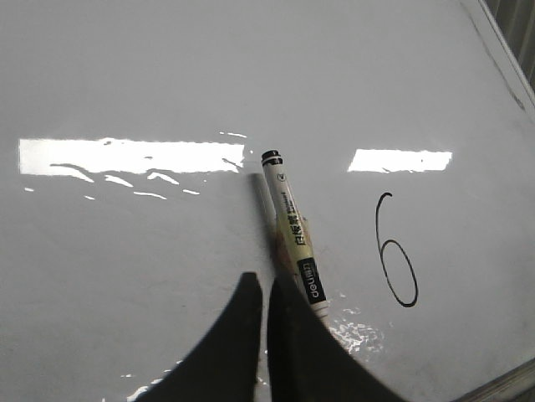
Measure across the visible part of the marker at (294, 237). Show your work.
Physical span ≈ 1.5 cm
Edges: (284, 241), (306, 234)
Span in the image = √((306 − 284)² + (241 − 234)²) = 23 px
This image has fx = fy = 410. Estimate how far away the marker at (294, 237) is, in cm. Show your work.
Depth = focal length × physical span ÷ span in the image = 410 × 1.5 ÷ 23 = 26.7 cm
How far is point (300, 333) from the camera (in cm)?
8.2
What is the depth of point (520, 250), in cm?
43.0
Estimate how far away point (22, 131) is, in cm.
23.7
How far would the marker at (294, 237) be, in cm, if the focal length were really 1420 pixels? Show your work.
Depth = focal length × physical span ÷ span in the image = 1420 × 1.5 ÷ 23 = 92.6 cm
